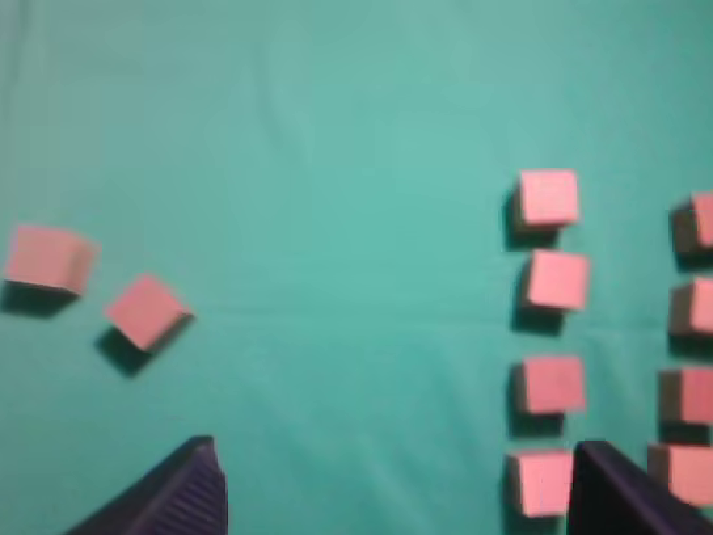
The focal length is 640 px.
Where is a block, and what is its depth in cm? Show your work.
Location: (708, 307)
Edge pixels: (708, 335), (711, 279)
Apparent size = √((711 - 708)² + (335 - 279)²) = 56 px
Actual size ≈ 3.1 cm
Depth = focal length × actual size / apparent size = 640 × 3.1 / 56 = 35.4 cm
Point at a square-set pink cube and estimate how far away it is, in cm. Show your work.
Location: (543, 472)
Edge pixels: (540, 451), (540, 517)
Apparent size = 517 - 451 = 66 px
Actual size ≈ 3.3 cm
Depth = focal length × actual size / apparent size = 640 × 3.3 / 66 = 32.0 cm
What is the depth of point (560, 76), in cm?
40.2
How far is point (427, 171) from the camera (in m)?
0.386
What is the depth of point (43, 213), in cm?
36.2
